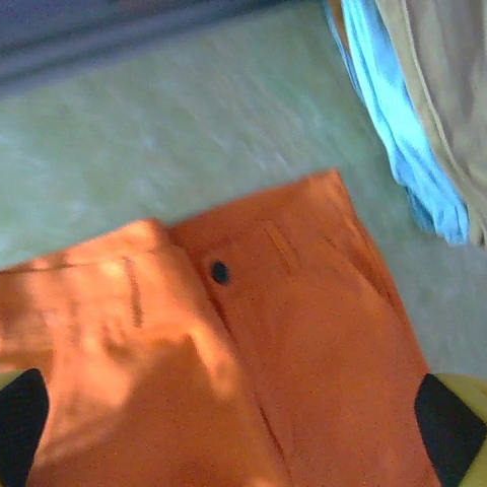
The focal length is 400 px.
Sliding the tan cloth at <476, 61> straight sideways out of the frame, which way is the longer trip, right or left?
Left.
Should someone behind the camera, looking the same way, grab the light blue cloth at <440, 212> with their right or left hand to avoid reaching across their body?
Right.
